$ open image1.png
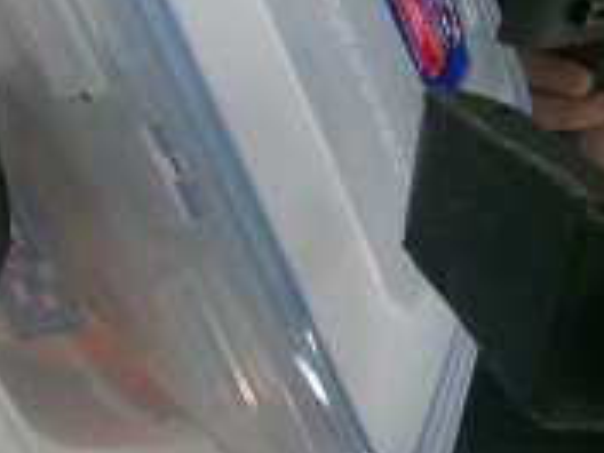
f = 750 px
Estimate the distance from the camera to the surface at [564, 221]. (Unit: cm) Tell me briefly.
Somewhere near 7.5 cm.

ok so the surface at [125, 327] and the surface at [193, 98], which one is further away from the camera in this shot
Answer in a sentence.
The farther one is the surface at [125, 327].

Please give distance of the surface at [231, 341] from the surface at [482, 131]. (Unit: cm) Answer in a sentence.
I get 3.8 cm.

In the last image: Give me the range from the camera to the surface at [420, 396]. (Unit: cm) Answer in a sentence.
That's 12.0 cm.

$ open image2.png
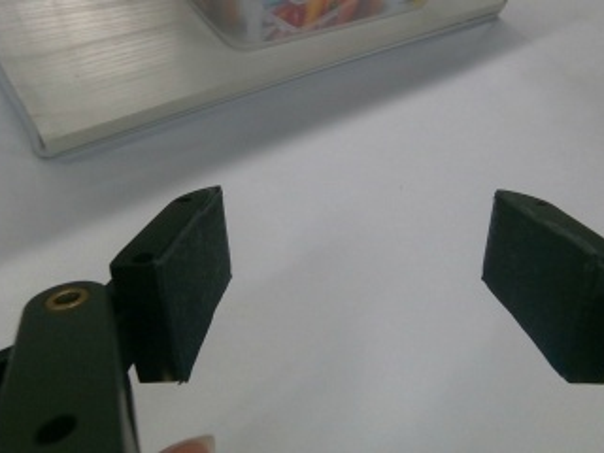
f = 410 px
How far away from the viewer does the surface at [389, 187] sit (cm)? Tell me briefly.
Approximately 24.1 cm.

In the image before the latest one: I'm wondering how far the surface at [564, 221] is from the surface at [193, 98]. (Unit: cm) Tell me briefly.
Straight line: 3.9 cm.

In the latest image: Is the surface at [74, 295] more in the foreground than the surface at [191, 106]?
Yes

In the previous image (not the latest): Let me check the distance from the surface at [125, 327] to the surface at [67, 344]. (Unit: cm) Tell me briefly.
Somewhere around 1.7 cm.

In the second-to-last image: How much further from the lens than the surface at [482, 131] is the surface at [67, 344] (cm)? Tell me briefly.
Just about 2.7 cm.

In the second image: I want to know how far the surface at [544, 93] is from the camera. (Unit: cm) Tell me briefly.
Roughly 32.1 cm from the viewpoint.

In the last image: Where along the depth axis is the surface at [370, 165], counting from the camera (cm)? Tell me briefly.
Maybe 24.9 cm.

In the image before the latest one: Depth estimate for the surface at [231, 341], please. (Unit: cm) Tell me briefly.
Close to 9.3 cm.

